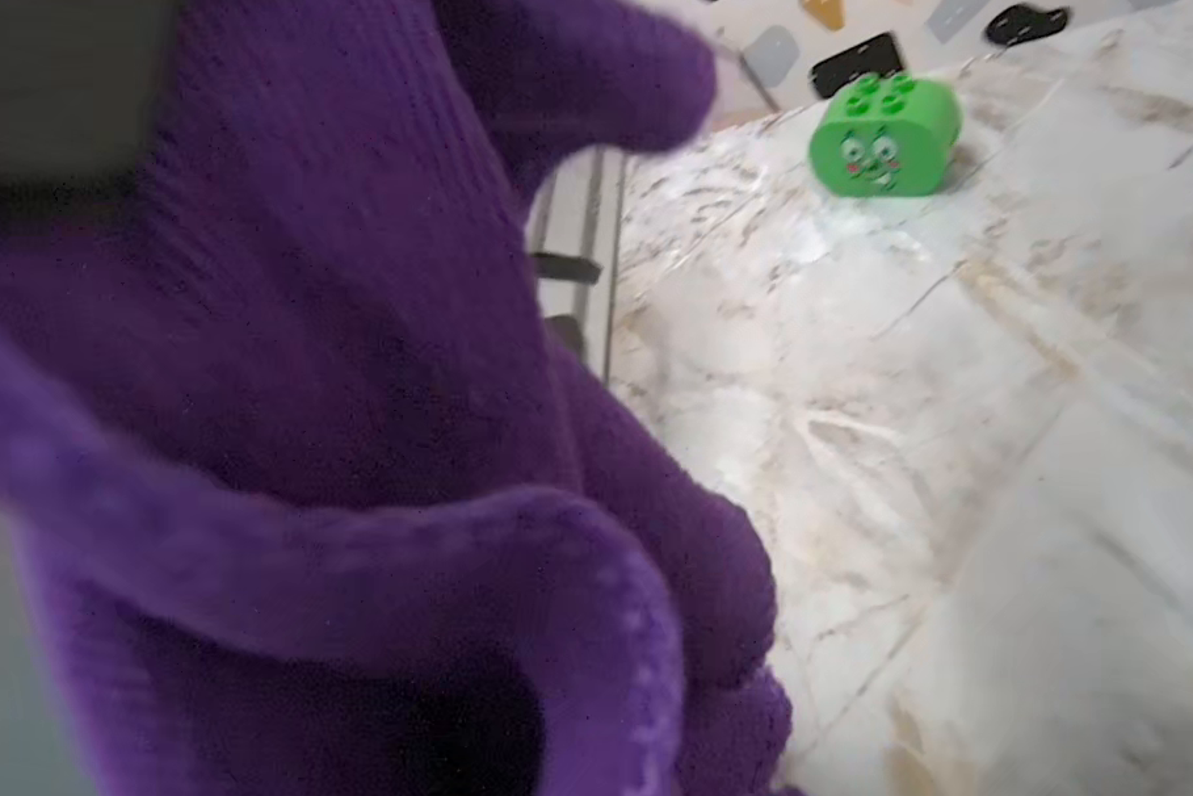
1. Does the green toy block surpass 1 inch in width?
yes
